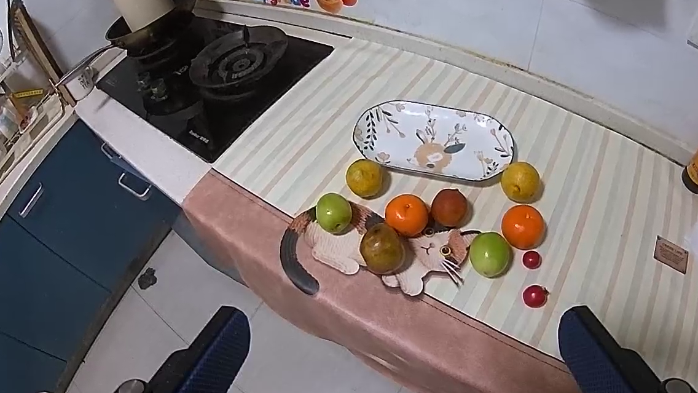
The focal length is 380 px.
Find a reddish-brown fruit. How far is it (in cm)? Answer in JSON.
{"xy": [449, 207], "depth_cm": 54.1}
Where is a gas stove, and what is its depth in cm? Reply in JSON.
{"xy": [215, 75], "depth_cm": 78.1}
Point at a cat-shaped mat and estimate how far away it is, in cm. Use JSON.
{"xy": [340, 251], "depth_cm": 55.8}
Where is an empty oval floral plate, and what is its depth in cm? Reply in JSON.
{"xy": [434, 144], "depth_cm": 66.0}
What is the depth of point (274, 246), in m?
0.564
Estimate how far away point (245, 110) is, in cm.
73.8
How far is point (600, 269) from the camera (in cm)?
52.4
